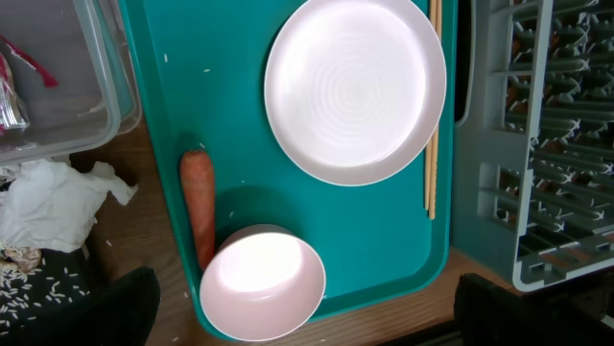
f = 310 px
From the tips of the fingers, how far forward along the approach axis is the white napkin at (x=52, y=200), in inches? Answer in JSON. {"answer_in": 4.6}
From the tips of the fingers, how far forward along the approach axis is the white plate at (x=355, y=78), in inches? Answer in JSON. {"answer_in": 9.7}
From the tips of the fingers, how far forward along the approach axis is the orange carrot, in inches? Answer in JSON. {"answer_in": 6.8}
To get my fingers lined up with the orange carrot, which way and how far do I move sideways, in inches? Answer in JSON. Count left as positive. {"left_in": 3.8}
